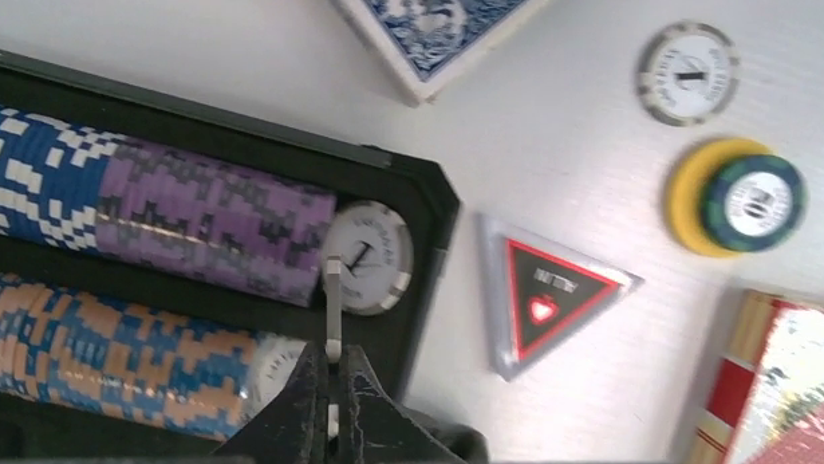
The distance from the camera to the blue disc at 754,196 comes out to 9 inches.
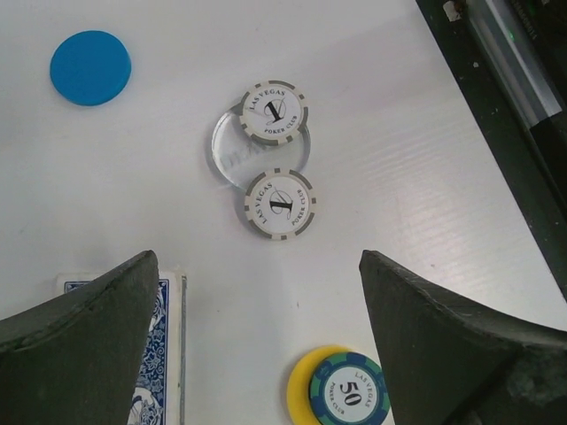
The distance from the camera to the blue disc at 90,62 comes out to 9 inches.
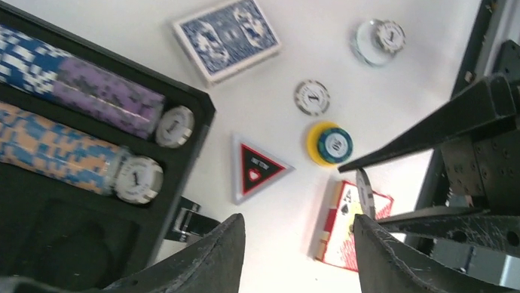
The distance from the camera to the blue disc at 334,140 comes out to 14 inches.
